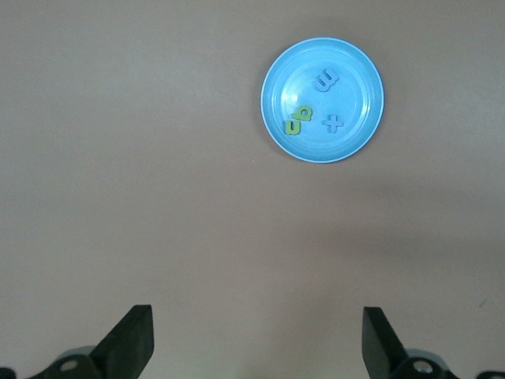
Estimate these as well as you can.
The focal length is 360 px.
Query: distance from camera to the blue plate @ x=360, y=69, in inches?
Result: 22.7
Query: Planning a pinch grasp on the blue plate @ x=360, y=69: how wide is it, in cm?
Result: 20.1
